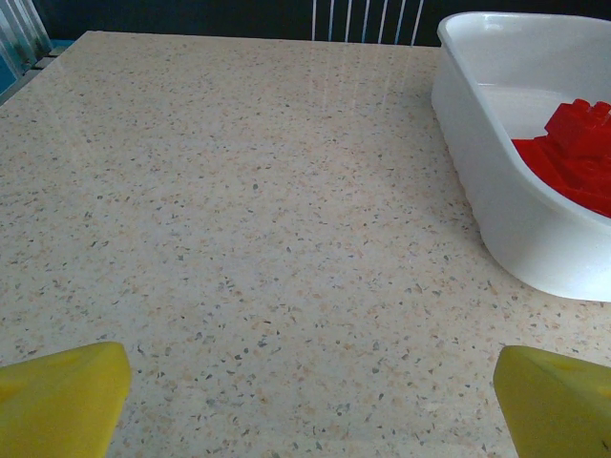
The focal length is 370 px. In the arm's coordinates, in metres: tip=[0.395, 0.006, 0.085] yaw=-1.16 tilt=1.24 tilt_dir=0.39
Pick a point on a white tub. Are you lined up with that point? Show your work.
White tub: at (508, 69)
Going straight down, the gripper lands at: (301, 443)
Gap right in the picture ≈ 0.173 m
Gap up in the picture ≈ 0.285 m
Picture right, in the arm's axes = (cos(yaw), sin(yaw)) = (cos(-1.16), sin(-1.16)) = (0.399, -0.917)
Picture up, in the arm's axes = (-sin(yaw), cos(yaw)) = (0.917, 0.399)
Move = gap right × picture right + gap up × picture up = 0.173 × (0.399, -0.917) + 0.285 × (0.917, 0.399) = (0.330, -0.045) m
Goal = tip + move = (0.395, 0.006) + (0.330, -0.045) = (0.725, -0.039) m
Distance to move = √(0.330² + (-0.045)²) = 0.333 m
Lined up (within 0.02 m)? 0.333 ≥ 0.02, so no
